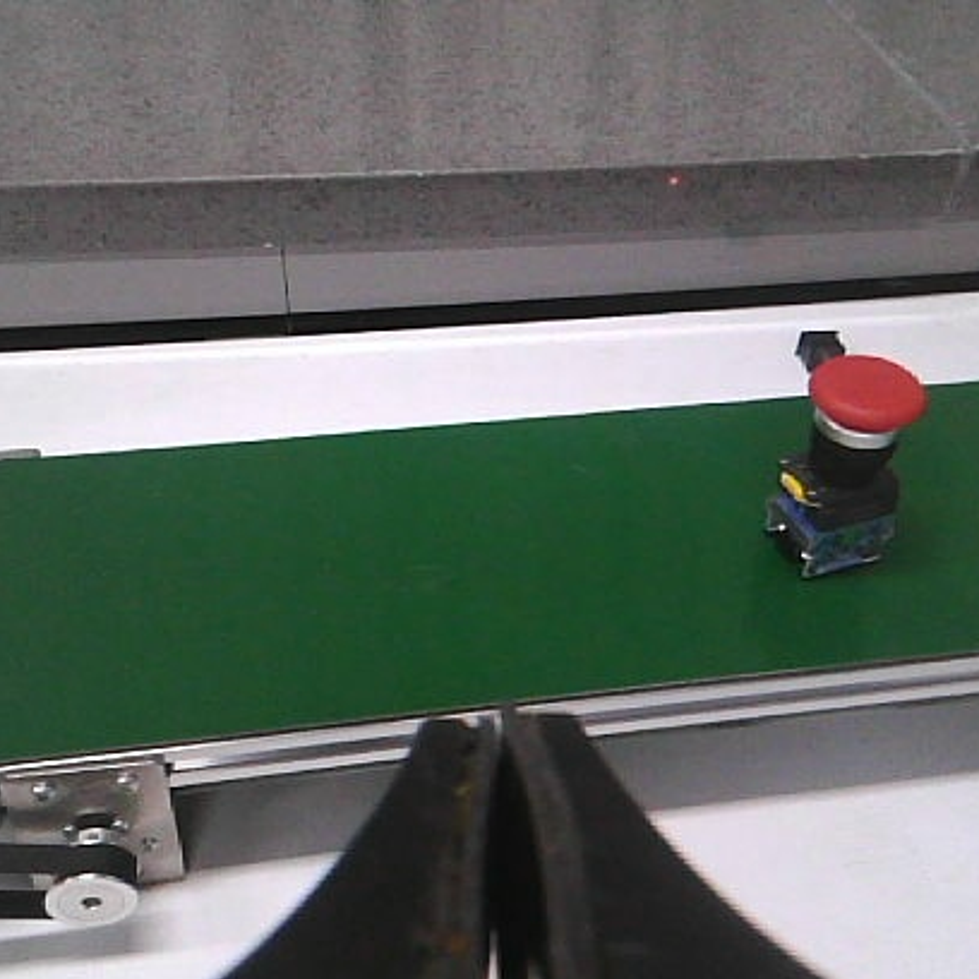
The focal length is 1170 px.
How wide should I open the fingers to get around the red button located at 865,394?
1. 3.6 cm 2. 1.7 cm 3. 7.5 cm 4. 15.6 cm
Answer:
1
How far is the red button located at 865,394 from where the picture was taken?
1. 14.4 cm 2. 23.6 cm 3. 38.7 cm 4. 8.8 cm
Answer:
3
